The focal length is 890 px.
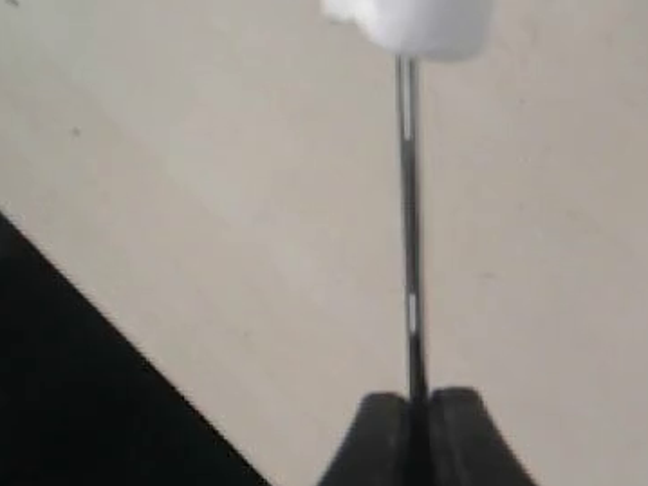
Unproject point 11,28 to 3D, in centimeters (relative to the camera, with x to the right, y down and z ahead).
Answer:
(-8.0, -5.6, 24.0)

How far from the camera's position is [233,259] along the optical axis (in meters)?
0.216

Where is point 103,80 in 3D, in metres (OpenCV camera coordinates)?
(-0.054, -0.040, 0.227)

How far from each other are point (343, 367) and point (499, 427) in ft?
0.126

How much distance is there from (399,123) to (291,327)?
2.22 inches

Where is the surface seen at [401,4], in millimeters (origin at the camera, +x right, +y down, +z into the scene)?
(8, -25, 92)

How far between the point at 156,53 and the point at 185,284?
56 millimetres

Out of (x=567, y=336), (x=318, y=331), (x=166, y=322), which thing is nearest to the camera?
(x=567, y=336)

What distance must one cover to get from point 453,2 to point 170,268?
0.147 meters

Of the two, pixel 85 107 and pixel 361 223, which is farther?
pixel 85 107

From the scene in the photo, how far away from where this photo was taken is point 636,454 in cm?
17.4

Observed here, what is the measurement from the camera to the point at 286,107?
0.664 feet

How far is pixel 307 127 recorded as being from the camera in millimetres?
200

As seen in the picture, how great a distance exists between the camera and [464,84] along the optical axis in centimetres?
18.0

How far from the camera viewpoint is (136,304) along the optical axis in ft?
0.764

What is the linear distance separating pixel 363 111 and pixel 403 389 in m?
0.062

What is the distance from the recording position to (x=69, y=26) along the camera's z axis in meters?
0.230

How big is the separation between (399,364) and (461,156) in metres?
0.049

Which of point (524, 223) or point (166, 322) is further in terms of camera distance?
point (166, 322)

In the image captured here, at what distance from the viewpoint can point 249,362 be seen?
21.8cm

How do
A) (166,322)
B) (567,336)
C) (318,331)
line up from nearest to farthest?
(567,336)
(318,331)
(166,322)

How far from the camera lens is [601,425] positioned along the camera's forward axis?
6.93 inches

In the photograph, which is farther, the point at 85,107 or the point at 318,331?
the point at 85,107
